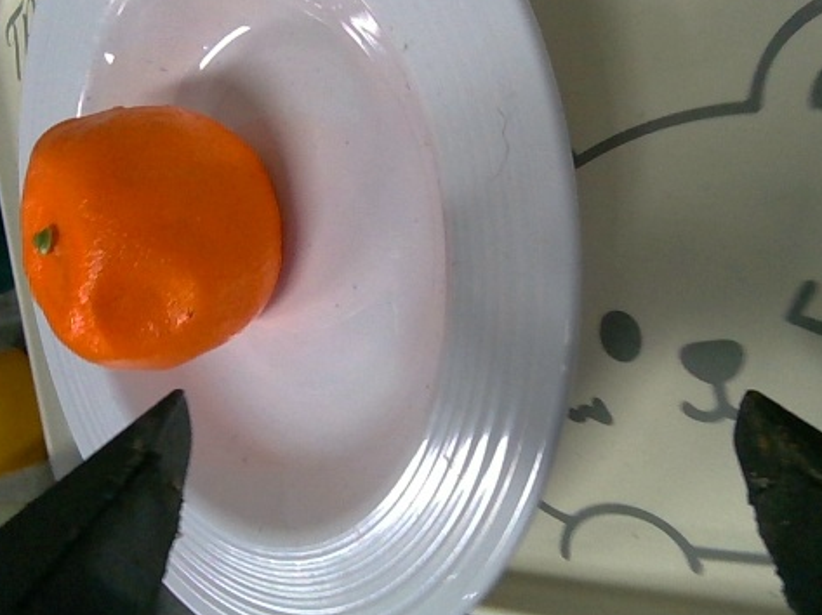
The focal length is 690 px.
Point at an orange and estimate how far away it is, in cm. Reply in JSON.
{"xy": [150, 209], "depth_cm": 16.4}
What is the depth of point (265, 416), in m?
0.214
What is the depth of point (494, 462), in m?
0.130
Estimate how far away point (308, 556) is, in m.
0.172
